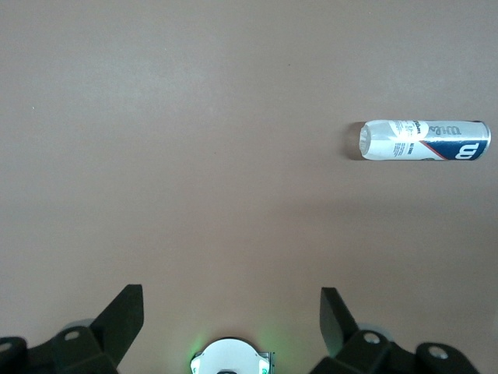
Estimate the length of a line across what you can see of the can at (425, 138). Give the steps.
Actual size ≈ 7.0 cm
Opposite edges: (425, 121), (425, 160)
Apparent size = 160 − 121 = 39 px
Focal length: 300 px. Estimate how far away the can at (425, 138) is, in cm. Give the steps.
Distance from the camera = focal length × actual size / apparent size = 300 × 7.0 / 39 = 53.8 cm
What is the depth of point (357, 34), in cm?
55.8
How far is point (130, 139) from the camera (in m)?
0.60
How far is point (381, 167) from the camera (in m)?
0.62
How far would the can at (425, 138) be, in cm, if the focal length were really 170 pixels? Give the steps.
Distance from the camera = focal length × actual size / apparent size = 170 × 7.0 / 39 = 30.5 cm
